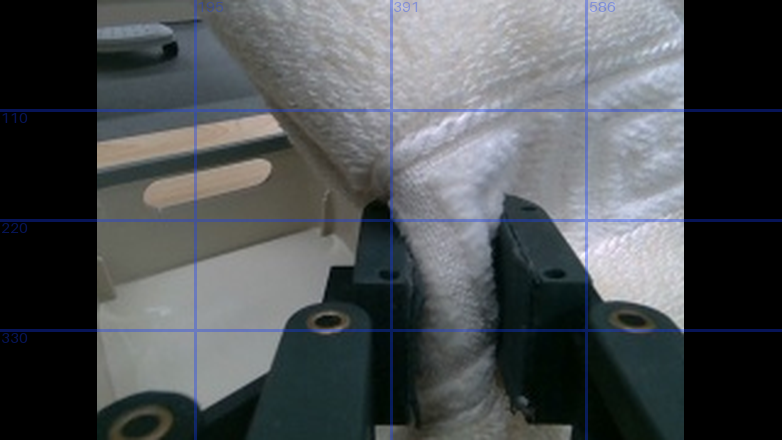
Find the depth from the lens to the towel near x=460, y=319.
8.8 cm.
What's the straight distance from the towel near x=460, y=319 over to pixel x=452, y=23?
5.1 cm.
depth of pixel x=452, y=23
9.2 cm.
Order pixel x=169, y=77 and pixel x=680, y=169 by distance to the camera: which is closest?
Pixel x=680, y=169.
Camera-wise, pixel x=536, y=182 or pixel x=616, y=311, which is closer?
Pixel x=616, y=311.
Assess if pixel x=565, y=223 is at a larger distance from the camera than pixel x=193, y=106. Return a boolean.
False
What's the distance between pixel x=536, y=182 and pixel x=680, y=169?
3.9 cm.
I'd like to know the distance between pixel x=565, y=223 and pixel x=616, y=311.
4.2 cm.
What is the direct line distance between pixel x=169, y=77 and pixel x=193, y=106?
20.7 cm.
